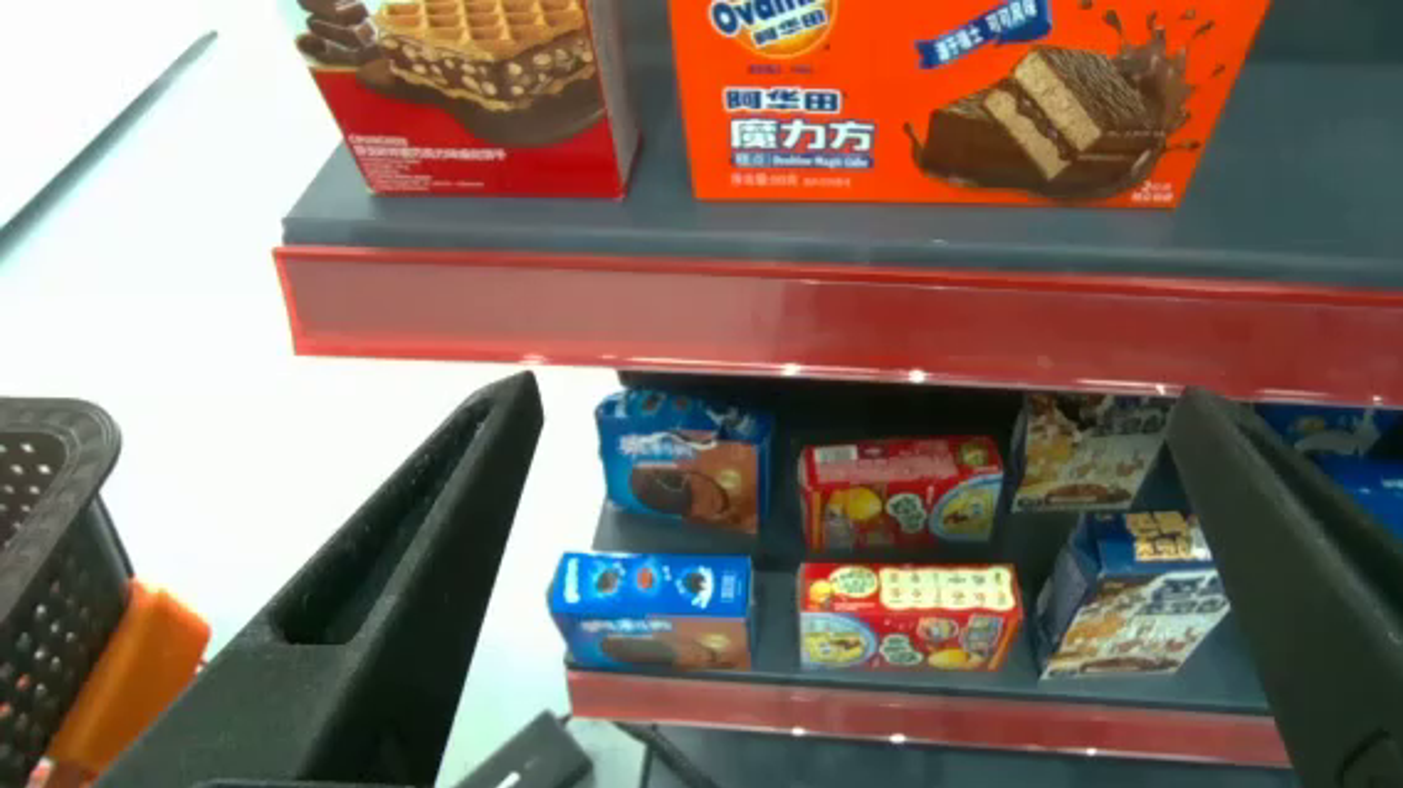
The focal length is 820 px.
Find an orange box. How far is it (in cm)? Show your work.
Pixel: (1033, 102)
Endpoints: (682, 103), (1223, 103)
Size in the image = 1223 - 682 = 541 px
Real size ≈ 17.2 cm
Depth = focal length · real size / size in the image = 820 · 17.2 / 541 = 26.1 cm
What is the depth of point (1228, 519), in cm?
11.2
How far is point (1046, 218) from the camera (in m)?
0.286
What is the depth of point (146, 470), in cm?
133.9
